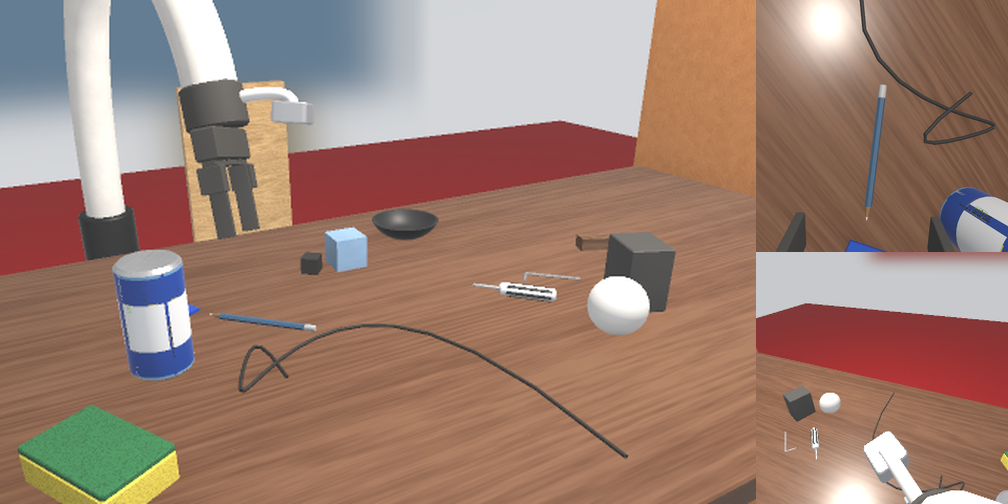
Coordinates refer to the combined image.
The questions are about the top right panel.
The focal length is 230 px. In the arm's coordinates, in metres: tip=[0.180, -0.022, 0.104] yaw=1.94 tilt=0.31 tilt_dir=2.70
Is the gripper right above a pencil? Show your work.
Pencil: pixel (875, 148)
Going straight down, the gripper lands at: (845, 181)
Gap right in the picture ~ 0.028 m
Gap up in the picture ~ 0.033 m
Picture right, in the arm's axes = (cos(yaw), sin(yaw)) = (cos(1.94), sin(1.94)) = (-0.361, 0.933)
Picture up, in the arm's axes = (-sin(yaw), cos(yaw)) = (-0.933, -0.361)
Move = gap right * picture right + gap up * picture up = 0.028 * (-0.361, 0.933) + 0.033 * (-0.933, -0.361) = (-0.041, 0.014) m
Target = tip + move = (0.180, -0.022) + (-0.041, 0.014) = (0.139, -0.008) m
Distance to move = sqrt((-0.041)**2 + 0.014**2) = 0.043 m
Lined up (within 0.02 m)? 0.043 >= 0.02, so no
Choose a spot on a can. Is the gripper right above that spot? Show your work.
Can: pixel (987, 223)
Going straight down, the gripper lands at: (845, 181)
Gap right in the picture ~ 0.111 m
Gap up in the picture ~ -0.020 m
Picture right, in the arm's axes = (cos(yaw), sin(yaw)) = (cos(1.94), sin(1.94)) = (-0.361, 0.933)
Picture up, in the arm's axes = (-sin(yaw), cos(yaw)) = (-0.933, -0.361)
Move = gap right * picture right + gap up * picture up = 0.111 * (-0.361, 0.933) + (-0.020) * (-0.933, -0.361) = (-0.021, 0.111) m
Target = tip + move = (0.180, -0.022) + (-0.021, 0.111) = (0.159, 0.089) m
Distance to move = sqrt((-0.021)**2 + 0.111**2) = 0.113 m
Lined up (within 0.02 m)? 0.113 >= 0.02, so no
